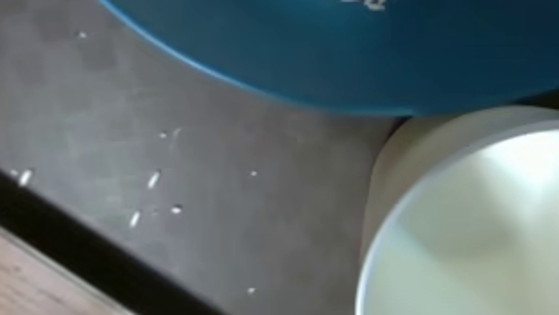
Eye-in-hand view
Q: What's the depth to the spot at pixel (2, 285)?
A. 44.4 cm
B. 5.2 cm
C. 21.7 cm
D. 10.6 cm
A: C
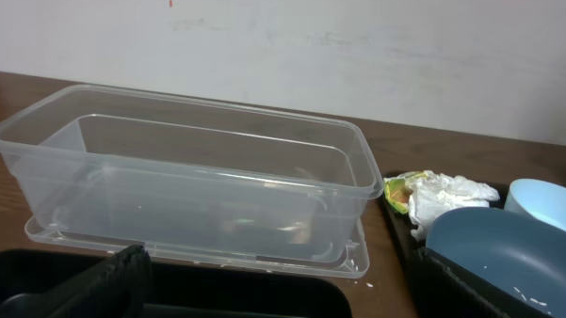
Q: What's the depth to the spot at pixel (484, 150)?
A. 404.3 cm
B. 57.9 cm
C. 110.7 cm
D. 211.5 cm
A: B
